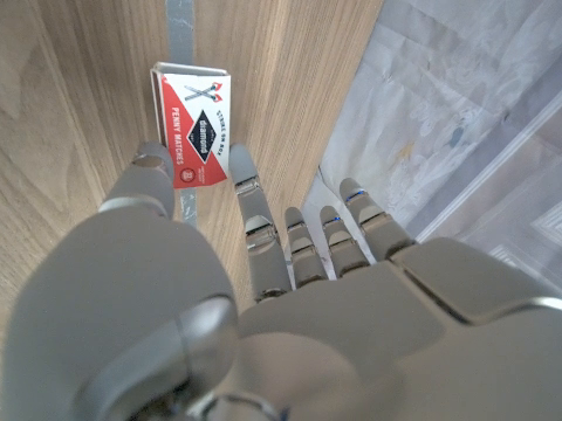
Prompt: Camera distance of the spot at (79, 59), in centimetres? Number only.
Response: 14.5

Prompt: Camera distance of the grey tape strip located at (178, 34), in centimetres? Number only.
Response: 17.6

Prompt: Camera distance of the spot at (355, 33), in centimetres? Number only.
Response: 31.4

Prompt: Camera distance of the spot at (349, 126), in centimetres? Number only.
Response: 40.4

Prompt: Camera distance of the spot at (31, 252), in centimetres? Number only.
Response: 19.0

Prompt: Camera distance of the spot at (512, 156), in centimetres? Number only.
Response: 27.2

